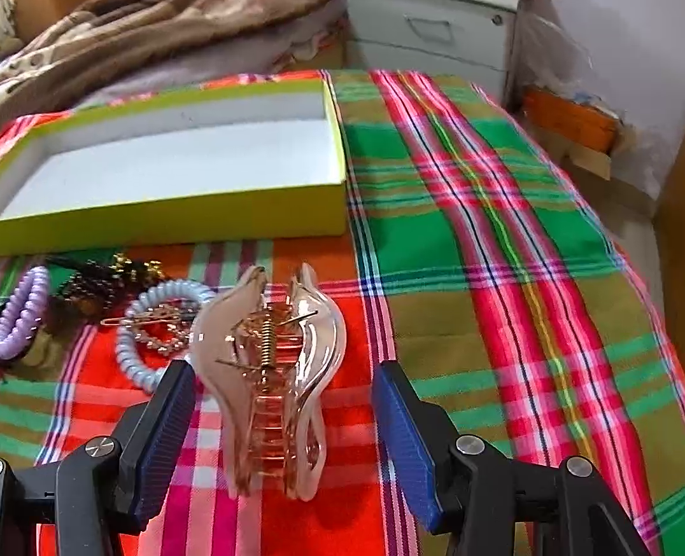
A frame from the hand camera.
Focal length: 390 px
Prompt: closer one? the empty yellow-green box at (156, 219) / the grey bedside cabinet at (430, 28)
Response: the empty yellow-green box

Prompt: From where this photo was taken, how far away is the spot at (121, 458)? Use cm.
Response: The camera is 6.6 centimeters from the spot at (121, 458).

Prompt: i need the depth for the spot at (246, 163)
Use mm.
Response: 253 millimeters, roughly.

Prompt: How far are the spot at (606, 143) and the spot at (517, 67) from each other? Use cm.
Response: About 32.1 centimeters.

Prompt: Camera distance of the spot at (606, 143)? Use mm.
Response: Roughly 863 millimeters.

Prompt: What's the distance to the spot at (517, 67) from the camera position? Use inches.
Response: That's 34.7 inches.

